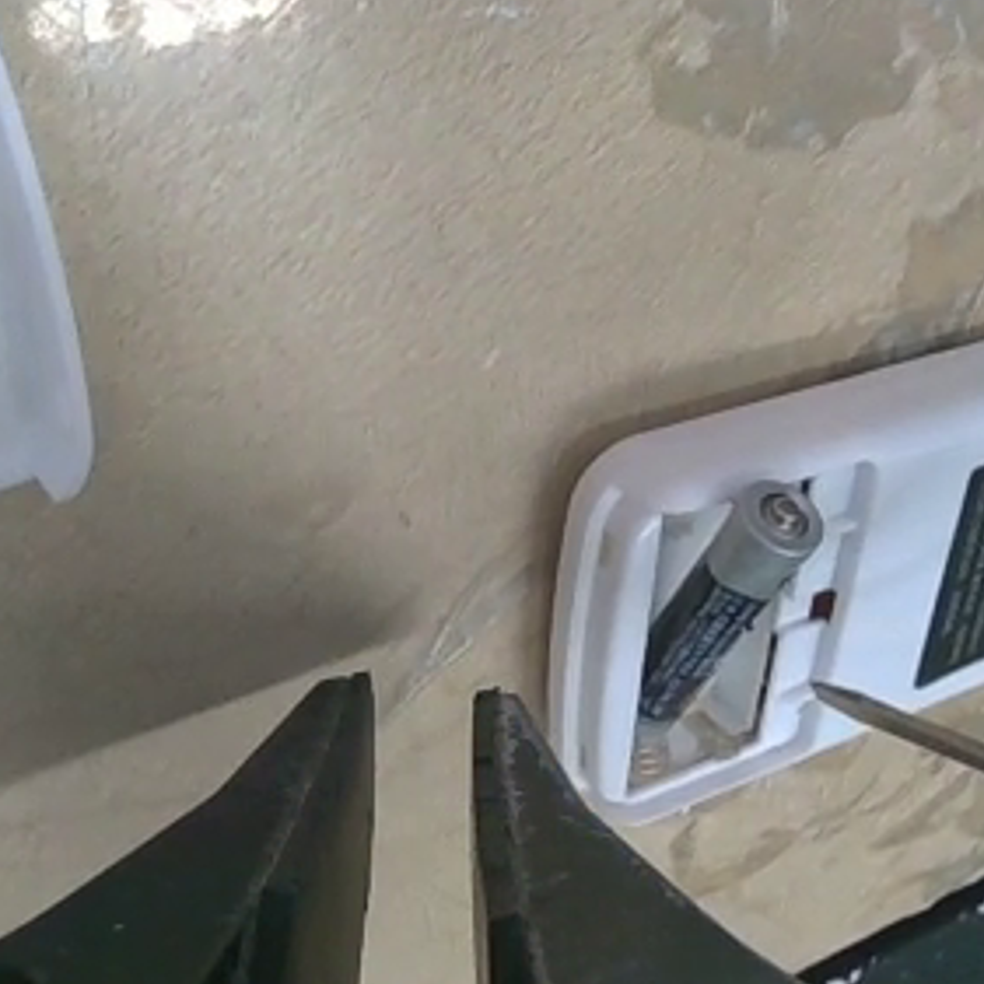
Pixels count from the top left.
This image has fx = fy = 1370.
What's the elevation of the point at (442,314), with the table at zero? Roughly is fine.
0 cm

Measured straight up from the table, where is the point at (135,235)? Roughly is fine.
0 cm

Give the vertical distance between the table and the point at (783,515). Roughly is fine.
2 cm

